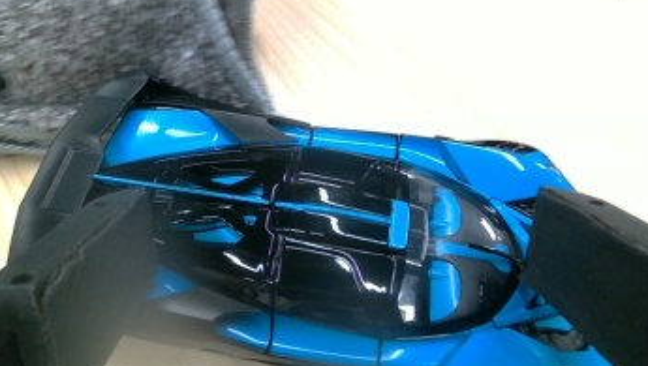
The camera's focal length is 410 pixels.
[request] Please compare the point at (355, 145) and the toy car at (310, 229) and say which is nearer to the camera.
[reply] the toy car at (310, 229)
[request] Please compare the point at (6, 122) and the point at (549, 271) and say which is nearer to the camera.
[reply] the point at (549, 271)
[request] What's the camera depth reading for the cloth at (94, 32)?
[reply] approx. 101 mm
[request] distance from camera to the point at (346, 162)?
[reply] approx. 102 mm
[request] Straight-line distance, the toy car at (310, 229) to the point at (355, 145)?
[reply] approx. 32 mm
